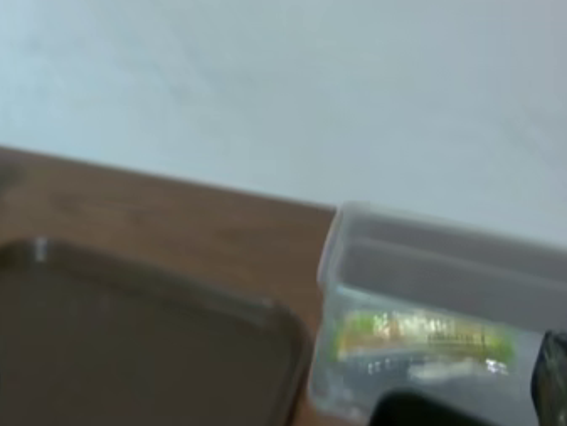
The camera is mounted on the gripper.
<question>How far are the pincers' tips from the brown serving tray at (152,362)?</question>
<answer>340 mm.</answer>
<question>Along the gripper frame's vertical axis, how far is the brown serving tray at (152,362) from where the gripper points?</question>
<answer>Down: 225 mm.</answer>
